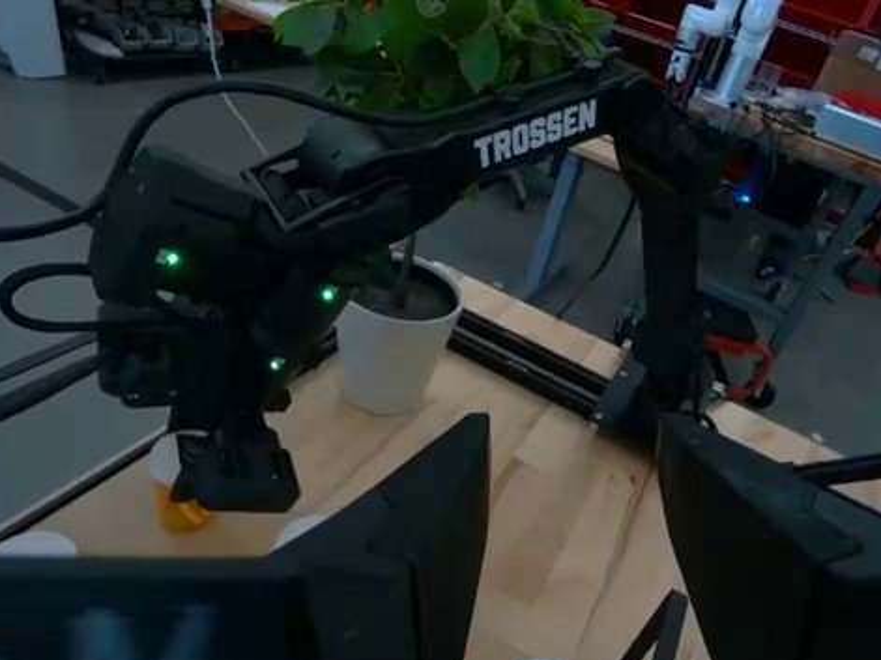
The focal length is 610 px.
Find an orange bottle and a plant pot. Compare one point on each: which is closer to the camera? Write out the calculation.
Orange bottle: pixel (184, 516), depth ~ 43.6 cm
Plant pot: pixel (388, 344), depth ~ 59.4 cm
Comparison: 43.6 < 59.4
Answer: orange bottle
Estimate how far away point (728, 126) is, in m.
2.312
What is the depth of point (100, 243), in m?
0.294
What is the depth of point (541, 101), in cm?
37.4
